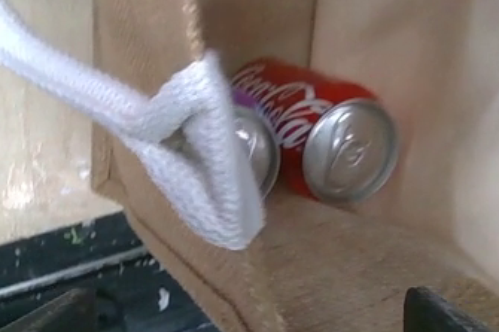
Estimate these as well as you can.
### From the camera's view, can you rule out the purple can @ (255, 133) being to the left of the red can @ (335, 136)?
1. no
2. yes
1

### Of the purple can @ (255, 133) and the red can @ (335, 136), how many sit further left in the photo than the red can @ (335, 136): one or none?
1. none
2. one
2

